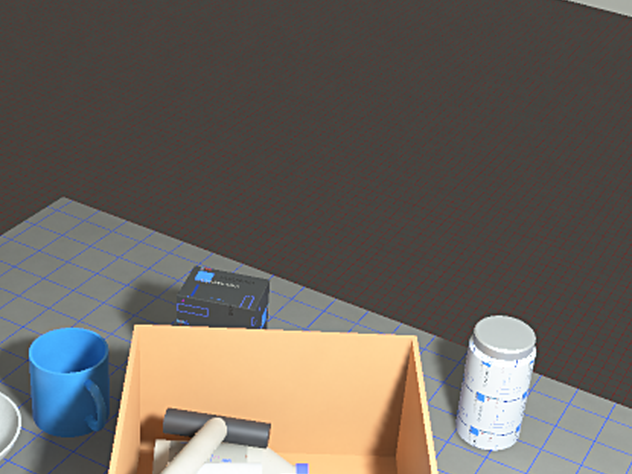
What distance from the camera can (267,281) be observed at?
142.1 centimetres

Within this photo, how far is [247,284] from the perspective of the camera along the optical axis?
141.3cm

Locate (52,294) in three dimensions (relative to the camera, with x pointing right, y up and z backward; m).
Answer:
(-0.346, -0.076, -1.639)

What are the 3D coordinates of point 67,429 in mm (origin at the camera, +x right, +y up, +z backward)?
(-278, -215, -1399)

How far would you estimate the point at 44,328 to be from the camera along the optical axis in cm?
157.5

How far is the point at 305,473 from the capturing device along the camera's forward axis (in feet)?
4.285

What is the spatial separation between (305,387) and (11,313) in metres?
0.456

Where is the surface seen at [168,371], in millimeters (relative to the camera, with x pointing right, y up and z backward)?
(-159, -144, -1336)

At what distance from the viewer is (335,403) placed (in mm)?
1365

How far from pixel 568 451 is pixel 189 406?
0.447 metres

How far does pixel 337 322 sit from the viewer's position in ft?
5.346

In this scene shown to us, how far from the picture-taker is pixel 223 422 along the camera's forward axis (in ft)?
4.228

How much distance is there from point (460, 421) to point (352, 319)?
25.8 centimetres

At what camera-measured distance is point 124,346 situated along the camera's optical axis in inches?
61.19

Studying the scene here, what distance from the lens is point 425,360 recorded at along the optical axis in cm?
157.2
